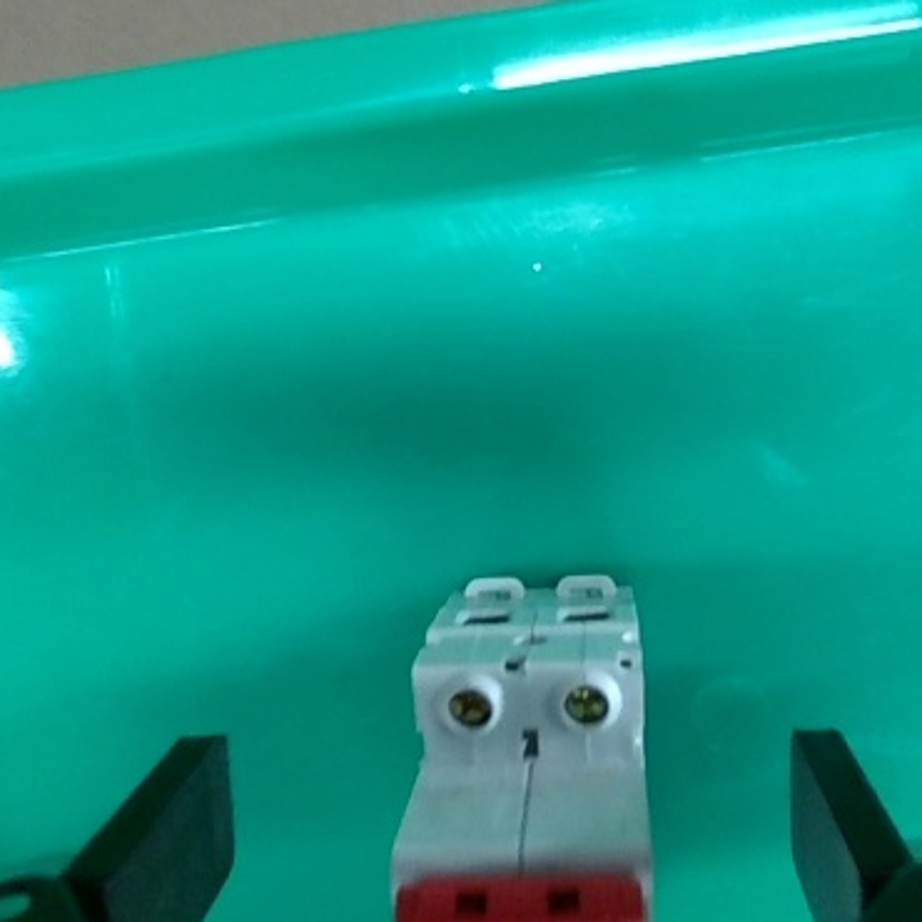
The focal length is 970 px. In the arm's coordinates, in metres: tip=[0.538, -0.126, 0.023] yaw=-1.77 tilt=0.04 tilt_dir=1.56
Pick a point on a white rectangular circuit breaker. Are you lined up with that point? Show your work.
White rectangular circuit breaker: at (527, 798)
Going straight down, the gripper lands at: (510, 751)
Offset right in the picture ≈ 0.005 m
Offset up in the picture ≈ 0.004 m
Picture right, in the arm's axes = (cos(yaw), sin(yaw)) = (cos(-1.77), sin(-1.77)) = (-0.198, -0.980)
Picture up, in the arm's axes = (-sin(yaw), cos(yaw)) = (0.980, -0.198)
Move = offset right × picture right + offset up × picture up = 0.005 × (-0.198, -0.980) + 0.004 × (0.980, -0.198) = (0.003, -0.006) m
Target = tip + move = (0.538, -0.126) + (0.003, -0.006) = (0.541, -0.132) m
Length of the move = √(0.003² + (-0.006)²) = 0.007 m
Lined up (within 0.02 m)? 0.007 < 0.02, so yes
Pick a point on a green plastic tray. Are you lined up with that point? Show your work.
Green plastic tray: at (519, 125)
Going straight down, the gripper lands at: (510, 751)
Offset right in the picture ≈ 0.003 m
Offset up in the picture ≈ 0.106 m
Picture right, in the arm's axes = (cos(yaw), sin(yaw)) = (cos(-1.77), sin(-1.77)) = (-0.198, -0.980)
Picture up, in the arm's axes = (-sin(yaw), cos(yaw)) = (0.980, -0.198)
Move = offset right × picture right + offset up × picture up = 0.003 × (-0.198, -0.980) + 0.106 × (0.980, -0.198) = (0.103, -0.024) m
Target = tip + move = (0.538, -0.126) + (0.103, -0.024) = (0.641, -0.150) m
Length of the move = √(0.103² + (-0.024)²) = 0.106 m
Lined up (within 0.02 m)? 0.106 ≥ 0.02, so no
